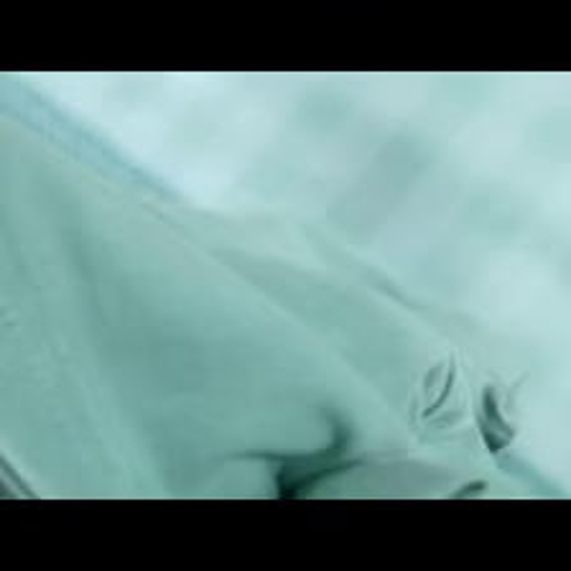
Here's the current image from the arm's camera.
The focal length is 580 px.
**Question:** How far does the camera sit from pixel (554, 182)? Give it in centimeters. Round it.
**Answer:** 41 cm from the camera.

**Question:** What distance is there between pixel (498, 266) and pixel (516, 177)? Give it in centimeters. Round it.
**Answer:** Approximately 6 cm.

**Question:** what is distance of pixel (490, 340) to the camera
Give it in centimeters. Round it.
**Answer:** Close to 41 cm.

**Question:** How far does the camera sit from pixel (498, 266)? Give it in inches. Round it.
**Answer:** 16 in from the camera.

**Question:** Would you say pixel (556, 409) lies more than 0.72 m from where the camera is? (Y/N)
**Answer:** N

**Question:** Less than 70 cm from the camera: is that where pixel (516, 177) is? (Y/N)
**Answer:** Y

